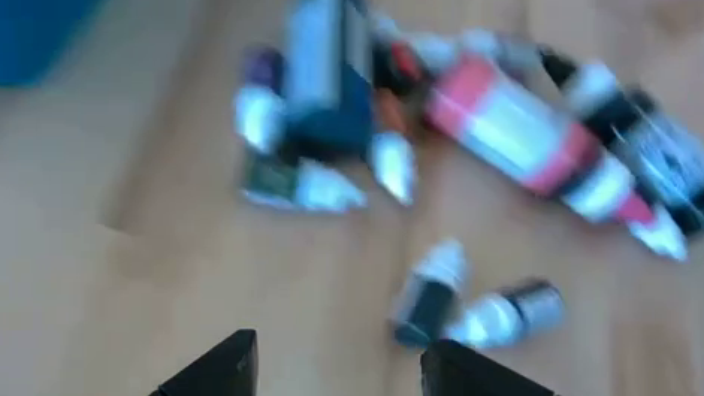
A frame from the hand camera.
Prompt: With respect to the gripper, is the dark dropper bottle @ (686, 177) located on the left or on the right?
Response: right

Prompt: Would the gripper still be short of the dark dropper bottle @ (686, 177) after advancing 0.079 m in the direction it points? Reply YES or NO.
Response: YES

